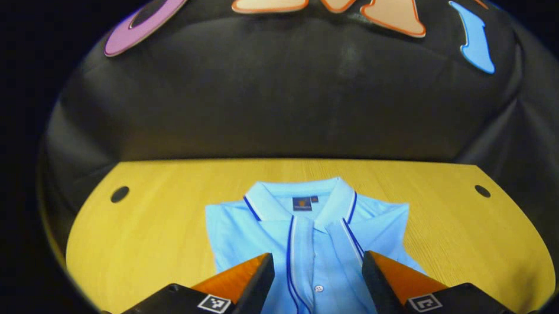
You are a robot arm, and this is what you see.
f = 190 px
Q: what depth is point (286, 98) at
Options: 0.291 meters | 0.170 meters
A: 0.291 meters
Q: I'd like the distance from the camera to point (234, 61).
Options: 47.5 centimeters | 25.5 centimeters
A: 25.5 centimeters
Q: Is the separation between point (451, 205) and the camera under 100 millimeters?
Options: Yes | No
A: No
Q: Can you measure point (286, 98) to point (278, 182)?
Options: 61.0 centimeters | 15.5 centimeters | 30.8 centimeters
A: 15.5 centimeters
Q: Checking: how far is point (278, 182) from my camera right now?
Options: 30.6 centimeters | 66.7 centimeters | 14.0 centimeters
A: 30.6 centimeters
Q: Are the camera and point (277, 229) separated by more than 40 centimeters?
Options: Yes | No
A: No
